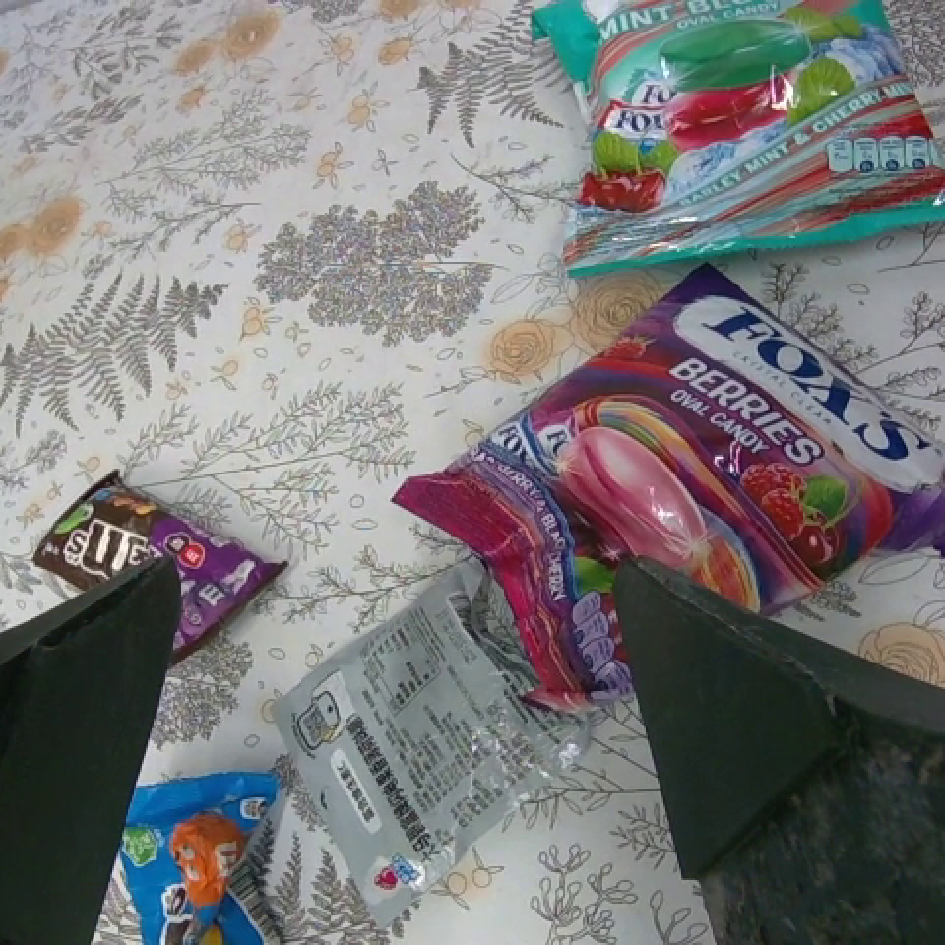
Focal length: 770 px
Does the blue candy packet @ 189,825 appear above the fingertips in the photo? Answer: no
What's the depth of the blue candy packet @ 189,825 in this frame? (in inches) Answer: 10.3 inches
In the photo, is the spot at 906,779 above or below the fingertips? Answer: below
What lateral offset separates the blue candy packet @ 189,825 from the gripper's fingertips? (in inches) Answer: 2.8 inches left
